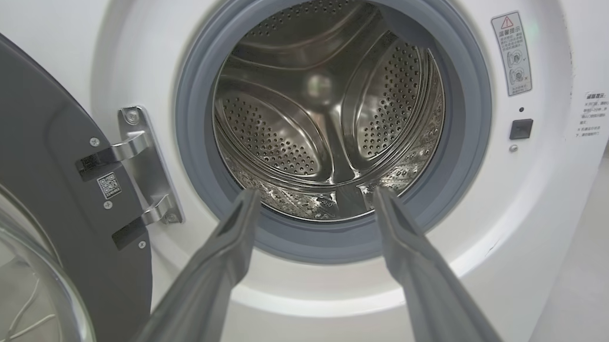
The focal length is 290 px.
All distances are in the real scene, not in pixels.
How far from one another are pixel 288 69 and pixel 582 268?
891 millimetres

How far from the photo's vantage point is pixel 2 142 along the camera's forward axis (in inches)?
8.04

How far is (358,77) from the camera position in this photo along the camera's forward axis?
0.668 meters

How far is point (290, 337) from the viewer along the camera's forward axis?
1.437ft

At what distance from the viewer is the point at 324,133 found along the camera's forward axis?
722 millimetres

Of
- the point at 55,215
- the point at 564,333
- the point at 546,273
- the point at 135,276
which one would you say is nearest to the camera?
the point at 55,215

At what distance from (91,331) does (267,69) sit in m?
0.565

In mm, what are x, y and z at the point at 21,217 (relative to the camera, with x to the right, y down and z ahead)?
(-207, 34, 216)

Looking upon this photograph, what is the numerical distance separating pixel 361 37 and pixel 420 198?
406 millimetres

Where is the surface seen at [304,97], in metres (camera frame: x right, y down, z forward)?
(0.001, -0.170, 0.681)

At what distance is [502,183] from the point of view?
342 mm

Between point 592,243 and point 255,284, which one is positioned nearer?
point 255,284

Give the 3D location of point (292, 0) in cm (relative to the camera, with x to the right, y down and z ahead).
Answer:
(-1.1, -15.2, 26.2)

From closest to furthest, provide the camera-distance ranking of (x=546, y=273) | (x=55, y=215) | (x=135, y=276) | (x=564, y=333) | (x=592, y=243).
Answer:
(x=55, y=215), (x=135, y=276), (x=546, y=273), (x=564, y=333), (x=592, y=243)

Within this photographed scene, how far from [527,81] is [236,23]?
298 millimetres

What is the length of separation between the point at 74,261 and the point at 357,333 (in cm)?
37.4

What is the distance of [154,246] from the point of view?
0.364m

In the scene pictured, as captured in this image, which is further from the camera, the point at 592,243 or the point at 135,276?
the point at 592,243

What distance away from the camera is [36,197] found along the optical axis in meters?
0.224

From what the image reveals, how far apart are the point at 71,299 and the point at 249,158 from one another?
58.8cm

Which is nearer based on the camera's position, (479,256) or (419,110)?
(479,256)

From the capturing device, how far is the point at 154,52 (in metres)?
0.287

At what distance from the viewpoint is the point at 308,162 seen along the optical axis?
764mm
